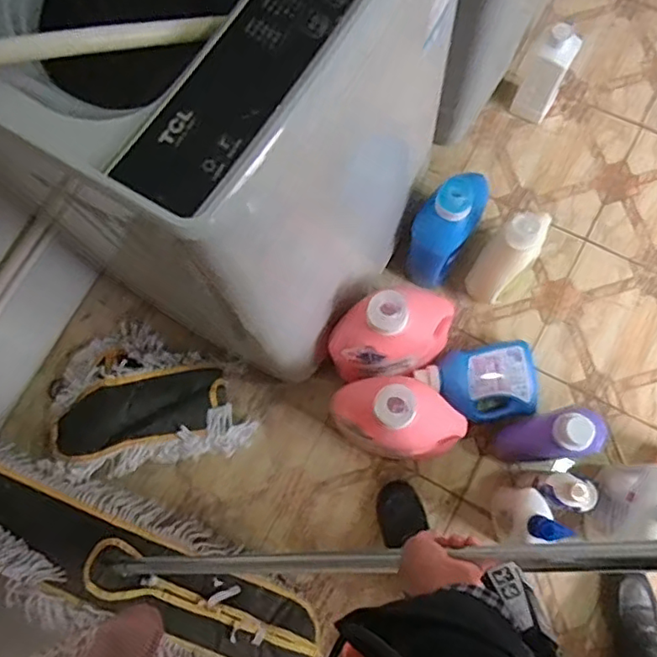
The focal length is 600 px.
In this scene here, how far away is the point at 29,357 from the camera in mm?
1216

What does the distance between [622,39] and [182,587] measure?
1.44 meters

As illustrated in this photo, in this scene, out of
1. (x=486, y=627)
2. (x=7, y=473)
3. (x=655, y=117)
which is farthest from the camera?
(x=655, y=117)

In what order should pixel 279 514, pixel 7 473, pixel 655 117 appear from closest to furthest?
pixel 7 473, pixel 279 514, pixel 655 117

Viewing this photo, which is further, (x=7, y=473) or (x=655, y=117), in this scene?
(x=655, y=117)

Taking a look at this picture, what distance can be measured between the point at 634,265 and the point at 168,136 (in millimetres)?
1088

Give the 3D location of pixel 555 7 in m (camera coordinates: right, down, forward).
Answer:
(0.502, -0.709, 1.328)

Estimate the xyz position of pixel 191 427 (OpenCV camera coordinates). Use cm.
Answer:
(-26.1, 18.7, 114.2)

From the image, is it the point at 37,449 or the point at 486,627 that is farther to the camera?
the point at 37,449

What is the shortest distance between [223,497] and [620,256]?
94.4cm

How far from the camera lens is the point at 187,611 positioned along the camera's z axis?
1.00m

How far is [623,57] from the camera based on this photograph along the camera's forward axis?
132.7cm

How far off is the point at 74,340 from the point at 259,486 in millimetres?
502

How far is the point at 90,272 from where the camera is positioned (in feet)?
4.12

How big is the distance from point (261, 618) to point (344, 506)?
24.1 centimetres

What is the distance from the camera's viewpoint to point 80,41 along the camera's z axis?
0.46 m

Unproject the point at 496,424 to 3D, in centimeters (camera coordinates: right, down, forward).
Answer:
(31.6, 18.1, 113.4)

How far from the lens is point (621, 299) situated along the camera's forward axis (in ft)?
4.02

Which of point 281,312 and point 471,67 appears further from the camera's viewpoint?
point 471,67

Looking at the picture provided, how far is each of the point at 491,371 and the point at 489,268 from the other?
23.9 cm

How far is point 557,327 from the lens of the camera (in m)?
1.21

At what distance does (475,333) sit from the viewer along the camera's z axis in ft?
3.95

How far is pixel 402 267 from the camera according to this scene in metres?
1.27
